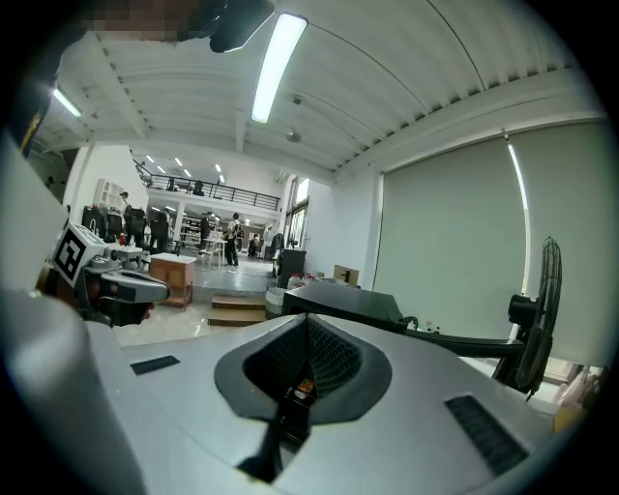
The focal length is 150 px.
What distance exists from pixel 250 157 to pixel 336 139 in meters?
1.454

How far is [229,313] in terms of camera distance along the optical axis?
1.859 metres

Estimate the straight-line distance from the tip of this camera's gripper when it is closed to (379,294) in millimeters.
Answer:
680

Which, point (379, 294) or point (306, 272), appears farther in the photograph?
point (306, 272)

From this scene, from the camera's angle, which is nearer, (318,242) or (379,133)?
(379,133)

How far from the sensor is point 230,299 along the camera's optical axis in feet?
7.078

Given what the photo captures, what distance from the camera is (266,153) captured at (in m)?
2.294

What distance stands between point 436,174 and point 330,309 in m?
1.932

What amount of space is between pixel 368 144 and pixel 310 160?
3.768 feet

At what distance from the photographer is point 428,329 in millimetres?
1173

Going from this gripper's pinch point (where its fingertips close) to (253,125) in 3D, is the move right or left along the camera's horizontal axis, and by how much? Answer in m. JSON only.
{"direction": "left", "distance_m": 0.821}

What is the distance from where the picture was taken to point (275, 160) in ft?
7.825

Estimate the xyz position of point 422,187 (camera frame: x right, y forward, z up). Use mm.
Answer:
(1370, 1459, 690)

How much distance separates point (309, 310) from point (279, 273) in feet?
8.862

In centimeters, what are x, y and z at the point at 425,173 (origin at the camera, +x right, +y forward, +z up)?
(141.5, 141.7, 86.2)

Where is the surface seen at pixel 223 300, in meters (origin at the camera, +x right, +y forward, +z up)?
(-1.380, 2.051, -0.911)

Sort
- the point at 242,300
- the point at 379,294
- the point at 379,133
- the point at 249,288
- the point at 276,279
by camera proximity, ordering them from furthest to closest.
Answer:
the point at 276,279
the point at 249,288
the point at 242,300
the point at 379,133
the point at 379,294

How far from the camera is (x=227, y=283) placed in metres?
2.546

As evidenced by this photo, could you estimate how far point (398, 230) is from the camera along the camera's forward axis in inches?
68.47

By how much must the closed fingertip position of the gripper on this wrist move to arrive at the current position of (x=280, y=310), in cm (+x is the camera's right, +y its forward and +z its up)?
(-42.4, 184.8, -91.4)

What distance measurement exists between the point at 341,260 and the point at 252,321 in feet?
5.491

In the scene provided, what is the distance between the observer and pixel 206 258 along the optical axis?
383.8 cm

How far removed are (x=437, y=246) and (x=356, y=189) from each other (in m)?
1.538

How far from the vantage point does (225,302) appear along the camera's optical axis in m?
2.016

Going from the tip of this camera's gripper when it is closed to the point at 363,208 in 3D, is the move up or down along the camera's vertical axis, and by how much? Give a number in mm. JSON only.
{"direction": "up", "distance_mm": 594}

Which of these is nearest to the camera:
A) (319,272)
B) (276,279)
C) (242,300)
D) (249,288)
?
(242,300)
